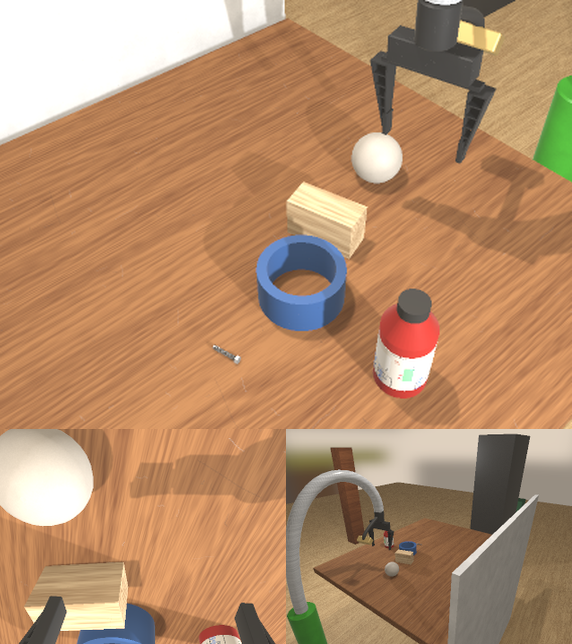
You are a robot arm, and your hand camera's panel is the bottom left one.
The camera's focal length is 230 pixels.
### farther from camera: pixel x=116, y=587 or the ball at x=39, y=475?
Pixel x=116, y=587 sits farther back.

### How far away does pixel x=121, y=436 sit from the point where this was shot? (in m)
0.180 m or so.

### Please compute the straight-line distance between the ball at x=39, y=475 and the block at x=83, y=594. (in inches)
I get 4.8 in.

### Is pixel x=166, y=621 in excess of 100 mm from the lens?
yep

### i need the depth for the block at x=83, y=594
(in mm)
The block at x=83, y=594 sits about 218 mm away.

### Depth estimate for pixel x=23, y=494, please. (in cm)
About 13.6 cm.

